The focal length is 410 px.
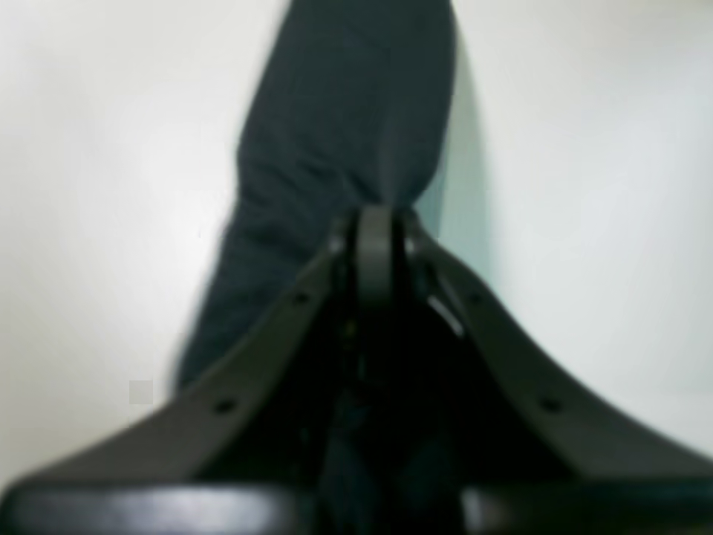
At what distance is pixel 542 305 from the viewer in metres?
0.174

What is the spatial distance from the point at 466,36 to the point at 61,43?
0.817 feet

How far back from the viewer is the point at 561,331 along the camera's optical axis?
16.8cm

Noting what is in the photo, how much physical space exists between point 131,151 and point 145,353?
0.359 ft

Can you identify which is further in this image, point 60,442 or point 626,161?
point 626,161

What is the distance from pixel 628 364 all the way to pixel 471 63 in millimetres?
196

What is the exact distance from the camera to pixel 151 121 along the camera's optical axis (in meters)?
0.228

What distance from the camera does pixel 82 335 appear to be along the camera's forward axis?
6.82 inches

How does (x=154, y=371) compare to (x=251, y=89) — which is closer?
(x=154, y=371)

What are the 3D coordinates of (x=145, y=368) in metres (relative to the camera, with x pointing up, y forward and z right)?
(-0.040, 0.167, -0.082)

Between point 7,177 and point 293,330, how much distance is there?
0.212m

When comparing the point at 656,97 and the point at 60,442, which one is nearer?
the point at 60,442

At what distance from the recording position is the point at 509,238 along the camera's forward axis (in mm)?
191

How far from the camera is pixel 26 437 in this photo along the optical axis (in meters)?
0.156

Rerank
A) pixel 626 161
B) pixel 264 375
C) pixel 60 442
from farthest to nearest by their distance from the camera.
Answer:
pixel 626 161 → pixel 60 442 → pixel 264 375

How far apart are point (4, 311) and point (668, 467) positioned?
224mm

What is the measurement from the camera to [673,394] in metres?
0.155

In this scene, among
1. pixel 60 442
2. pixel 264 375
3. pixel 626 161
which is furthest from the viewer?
pixel 626 161

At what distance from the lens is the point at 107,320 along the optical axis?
17.6cm

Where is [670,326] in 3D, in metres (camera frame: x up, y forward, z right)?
(-0.026, 0.169, 0.140)

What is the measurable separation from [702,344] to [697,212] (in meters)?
0.076

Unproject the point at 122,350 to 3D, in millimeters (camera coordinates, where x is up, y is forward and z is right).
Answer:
(-33, 170, -93)

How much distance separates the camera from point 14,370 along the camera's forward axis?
6.58 inches
